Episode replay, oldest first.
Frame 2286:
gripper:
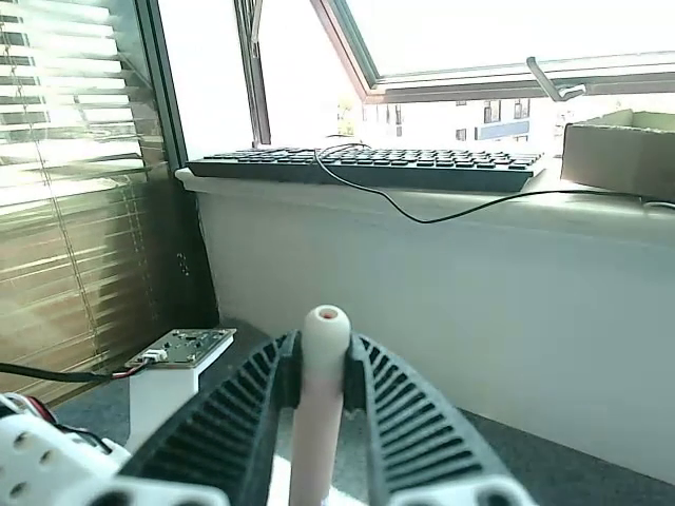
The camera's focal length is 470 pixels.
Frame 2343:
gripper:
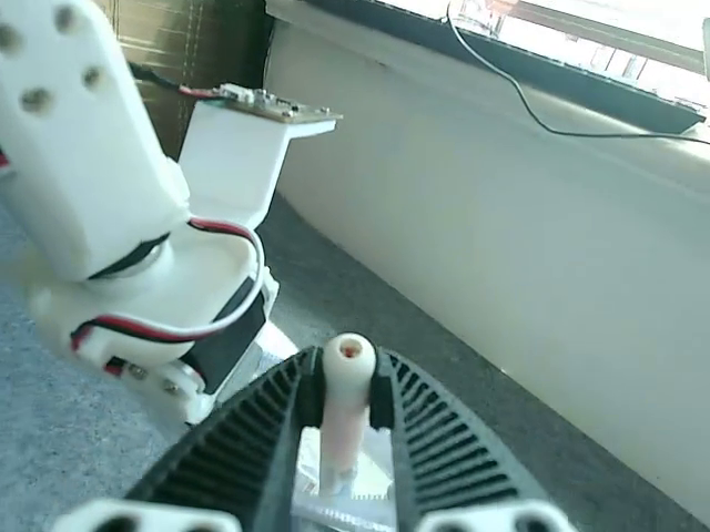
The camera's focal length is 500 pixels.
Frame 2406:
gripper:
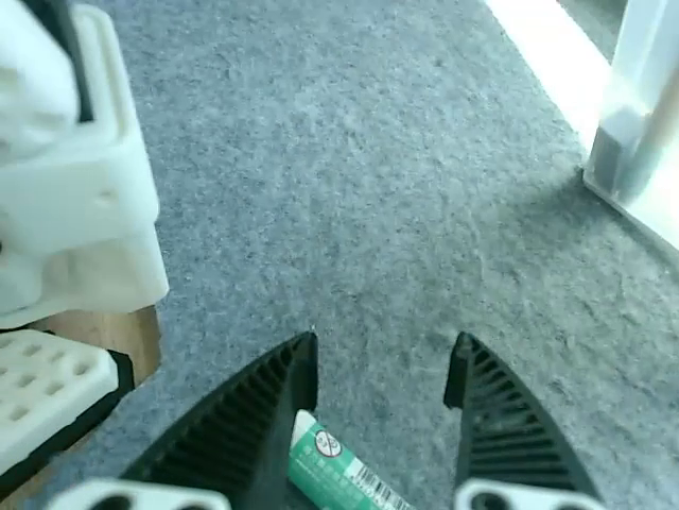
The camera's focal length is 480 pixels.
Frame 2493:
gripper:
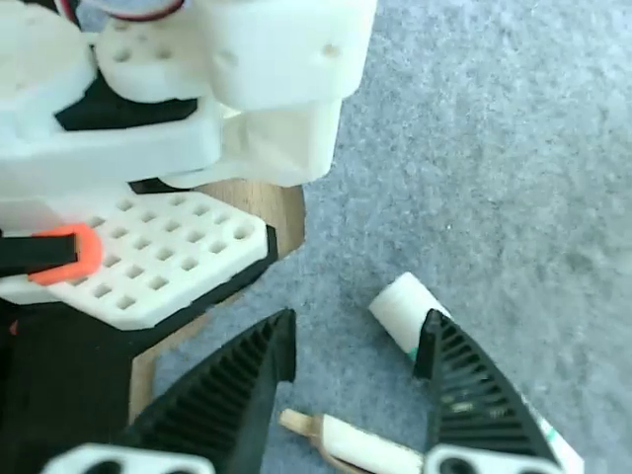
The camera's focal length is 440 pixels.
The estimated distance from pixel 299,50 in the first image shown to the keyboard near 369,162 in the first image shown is 46.1 cm.
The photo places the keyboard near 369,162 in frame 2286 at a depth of 50.6 cm.
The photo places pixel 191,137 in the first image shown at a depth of 75.6 cm.
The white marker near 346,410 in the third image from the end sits 12.3 cm from the camera.
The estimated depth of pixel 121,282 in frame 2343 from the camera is 12.8 cm.
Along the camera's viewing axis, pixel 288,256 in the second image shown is 61.6 cm out.
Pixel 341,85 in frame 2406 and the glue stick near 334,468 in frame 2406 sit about 21.1 cm from each other.
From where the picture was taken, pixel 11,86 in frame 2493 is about 10.5 cm away.
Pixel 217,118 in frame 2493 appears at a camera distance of 12.6 cm.
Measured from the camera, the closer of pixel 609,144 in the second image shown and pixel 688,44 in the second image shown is pixel 609,144 in the second image shown.
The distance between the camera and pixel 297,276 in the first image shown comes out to 66.7 cm.
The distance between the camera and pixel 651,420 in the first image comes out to 43.5 cm.
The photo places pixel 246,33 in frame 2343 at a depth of 66.6 cm.
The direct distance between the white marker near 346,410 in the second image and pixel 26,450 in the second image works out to 30.3 cm.
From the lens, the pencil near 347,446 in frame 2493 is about 13.8 cm away.
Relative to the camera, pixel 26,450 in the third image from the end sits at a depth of 32.1 cm.
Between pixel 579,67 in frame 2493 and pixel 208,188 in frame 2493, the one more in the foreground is pixel 208,188 in frame 2493.
